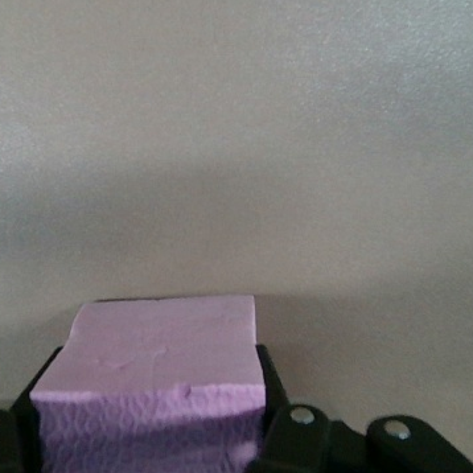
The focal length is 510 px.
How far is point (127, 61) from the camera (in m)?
0.173
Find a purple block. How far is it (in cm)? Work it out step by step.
Pixel: (148, 402)
Edges: (31, 395), (264, 395)
Span in pixels = 264 - 31 = 233 px
Physical span ≈ 5.6 cm
Distance = focal length × physical span / span in pixels = 510 × 5.6 / 233 = 12.3 cm
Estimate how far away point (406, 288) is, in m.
0.171
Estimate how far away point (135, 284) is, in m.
0.181
